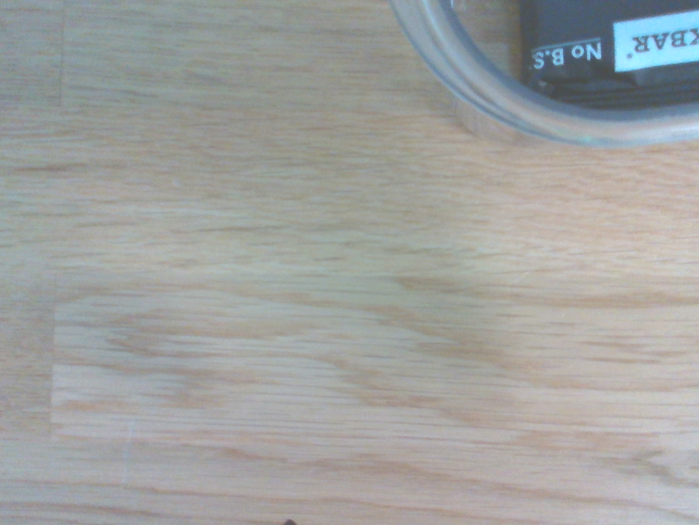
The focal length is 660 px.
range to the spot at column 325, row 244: 18.7 centimeters.
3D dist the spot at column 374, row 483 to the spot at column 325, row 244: 6.8 centimeters.
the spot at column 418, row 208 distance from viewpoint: 18.7 centimeters.
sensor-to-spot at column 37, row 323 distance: 18.7 centimeters.
